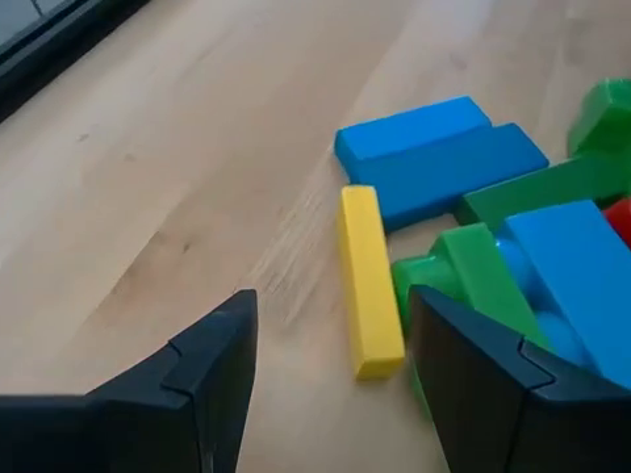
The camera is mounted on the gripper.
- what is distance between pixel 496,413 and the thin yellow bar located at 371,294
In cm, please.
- 8.5 cm
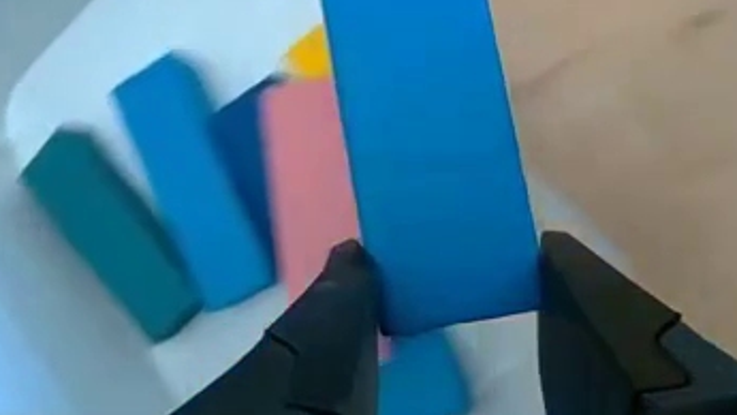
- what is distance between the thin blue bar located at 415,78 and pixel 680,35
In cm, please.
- 12.8 cm
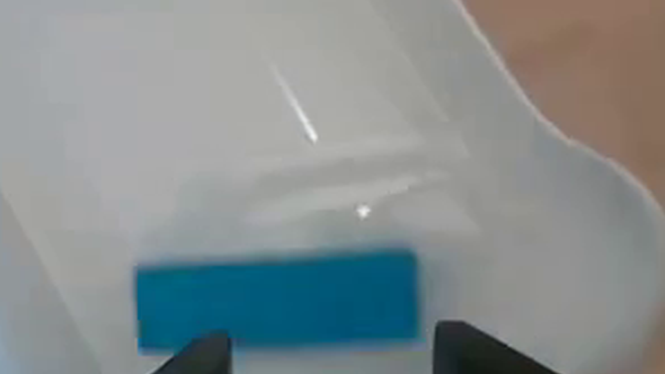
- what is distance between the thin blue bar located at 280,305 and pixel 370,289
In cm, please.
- 2.4 cm
